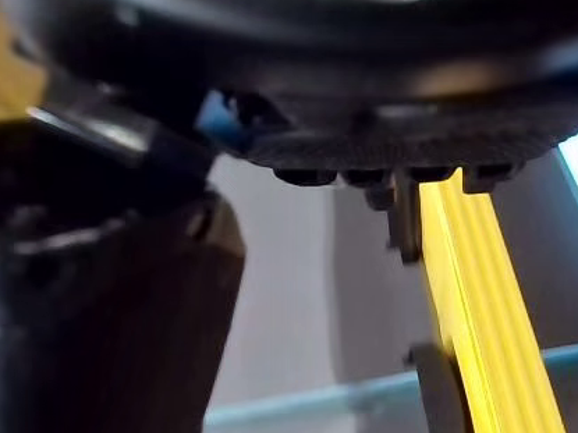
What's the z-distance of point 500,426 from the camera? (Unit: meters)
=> About 0.244 meters
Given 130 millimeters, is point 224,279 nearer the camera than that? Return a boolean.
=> True
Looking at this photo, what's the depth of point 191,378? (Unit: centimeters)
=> About 7.0 centimeters
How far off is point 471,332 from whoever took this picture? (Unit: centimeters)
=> About 28.3 centimeters
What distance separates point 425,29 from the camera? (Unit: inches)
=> About 1.7 inches
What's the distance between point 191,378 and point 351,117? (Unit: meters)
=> About 0.048 meters
